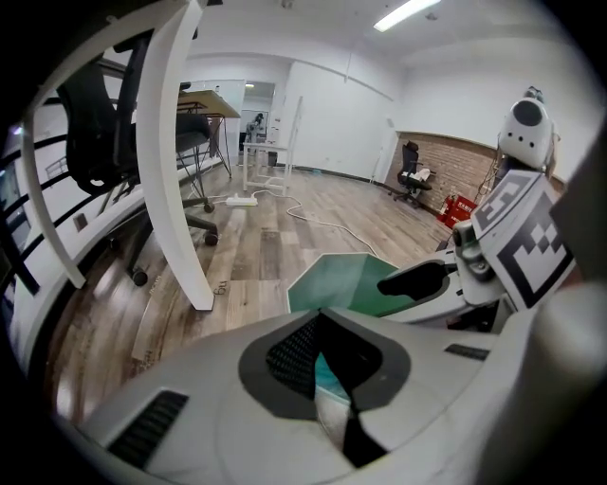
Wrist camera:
Camera distance of the surface at (352, 181) in feet? Just the number.

9.4

How far is the surface at (274, 285) away from the surface at (352, 181) in feet? Just the number.

9.5

Is it the surface at (319, 141) or the surface at (315, 205) that's farther from the camera?

surface at (319, 141)

Tell me if the surface at (223, 186) is farther away than the surface at (274, 285). Answer yes or no.

Yes

Give the depth of the surface at (309, 229) relative to the camera. (Unit: feet) Just the number.

2.8

what is distance of the surface at (238, 153) to the camera
(Unit: feet) Just the number.

11.4

